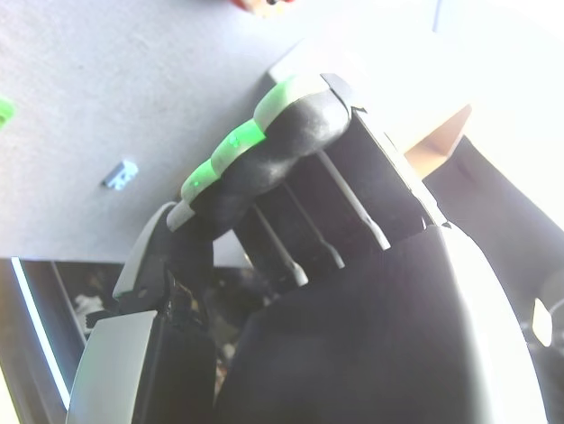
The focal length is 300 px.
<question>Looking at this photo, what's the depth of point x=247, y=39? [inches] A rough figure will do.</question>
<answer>11 inches</answer>
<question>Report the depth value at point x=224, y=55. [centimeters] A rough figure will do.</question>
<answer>29 centimeters</answer>
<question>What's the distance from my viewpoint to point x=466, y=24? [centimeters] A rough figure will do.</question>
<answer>40 centimeters</answer>
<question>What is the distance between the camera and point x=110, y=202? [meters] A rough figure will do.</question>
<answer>0.36 meters</answer>
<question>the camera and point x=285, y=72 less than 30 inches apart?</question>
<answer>Yes</answer>
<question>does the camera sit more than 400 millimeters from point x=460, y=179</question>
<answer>Yes</answer>
